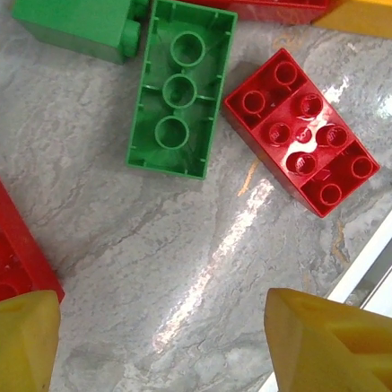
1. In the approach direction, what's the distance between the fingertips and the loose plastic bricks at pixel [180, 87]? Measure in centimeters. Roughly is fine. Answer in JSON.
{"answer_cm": 7}
